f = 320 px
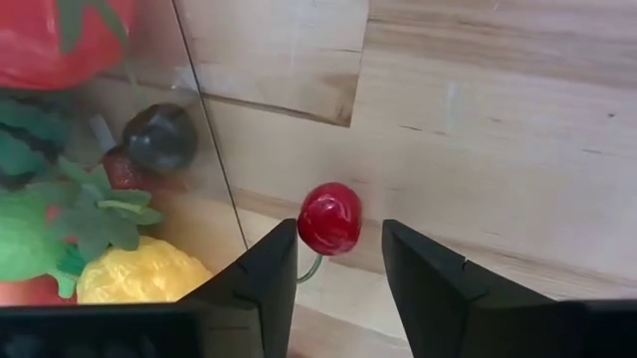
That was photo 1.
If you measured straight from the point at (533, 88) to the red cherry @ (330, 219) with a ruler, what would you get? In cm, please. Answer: 6.8 centimetres.
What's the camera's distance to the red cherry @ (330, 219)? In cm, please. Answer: 10.4 centimetres.
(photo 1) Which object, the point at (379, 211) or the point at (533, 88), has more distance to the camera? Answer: The point at (379, 211).
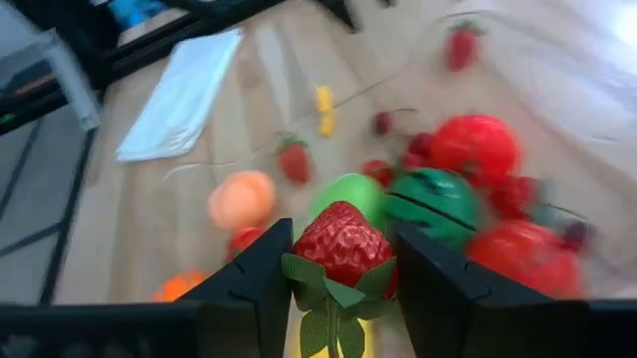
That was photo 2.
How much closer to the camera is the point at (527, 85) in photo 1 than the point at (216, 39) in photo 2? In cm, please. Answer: 42.3 centimetres.
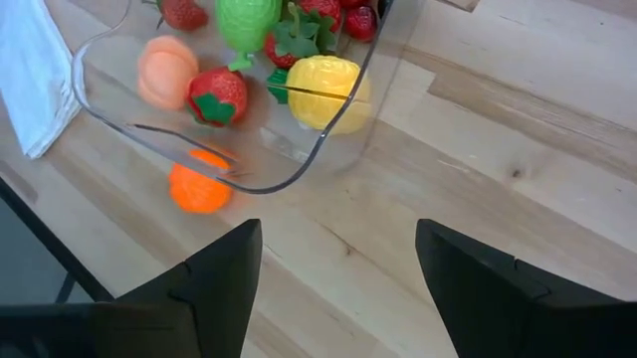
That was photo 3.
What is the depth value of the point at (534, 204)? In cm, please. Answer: 19.4 centimetres.
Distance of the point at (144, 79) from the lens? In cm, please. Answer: 25.9 centimetres.
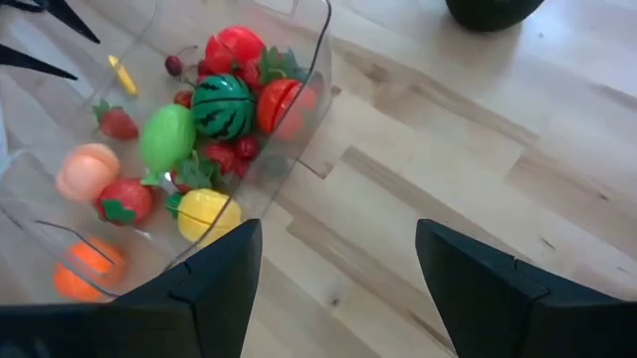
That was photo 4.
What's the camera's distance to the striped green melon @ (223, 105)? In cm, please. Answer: 28.4 centimetres.
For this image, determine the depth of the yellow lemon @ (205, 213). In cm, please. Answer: 26.2 centimetres.
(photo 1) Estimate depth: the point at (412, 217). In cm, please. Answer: 11.3 centimetres.
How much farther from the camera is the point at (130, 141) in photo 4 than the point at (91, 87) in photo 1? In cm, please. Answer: 22.2 centimetres.
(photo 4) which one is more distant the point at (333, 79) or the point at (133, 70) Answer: The point at (133, 70).
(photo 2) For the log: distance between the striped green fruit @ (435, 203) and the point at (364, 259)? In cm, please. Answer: 12.1 centimetres.
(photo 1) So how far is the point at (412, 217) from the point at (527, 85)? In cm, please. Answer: 5.3 centimetres.
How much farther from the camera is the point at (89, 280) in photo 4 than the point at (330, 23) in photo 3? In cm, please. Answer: 6.0 centimetres.
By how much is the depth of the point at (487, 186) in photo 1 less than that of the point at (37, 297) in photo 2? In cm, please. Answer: 22.5 centimetres.
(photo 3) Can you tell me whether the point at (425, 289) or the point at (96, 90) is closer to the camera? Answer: The point at (425, 289).
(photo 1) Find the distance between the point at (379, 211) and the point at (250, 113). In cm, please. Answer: 5.8 centimetres.
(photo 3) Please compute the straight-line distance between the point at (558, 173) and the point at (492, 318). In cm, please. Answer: 16.4 centimetres.
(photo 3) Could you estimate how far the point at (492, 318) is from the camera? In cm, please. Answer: 7.0 centimetres.
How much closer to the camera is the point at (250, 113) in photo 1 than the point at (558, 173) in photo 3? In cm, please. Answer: 7.4 centimetres.
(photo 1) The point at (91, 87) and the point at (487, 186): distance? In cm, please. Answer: 15.7 centimetres.
